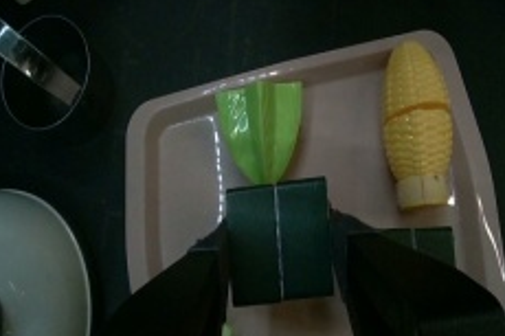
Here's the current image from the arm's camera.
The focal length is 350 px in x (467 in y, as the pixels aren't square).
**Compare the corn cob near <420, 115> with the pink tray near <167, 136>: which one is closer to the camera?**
The closer one is the corn cob.

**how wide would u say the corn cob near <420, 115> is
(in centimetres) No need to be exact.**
The corn cob near <420, 115>: about 4 cm.

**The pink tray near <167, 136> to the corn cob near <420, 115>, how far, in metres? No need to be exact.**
roughly 0.17 m

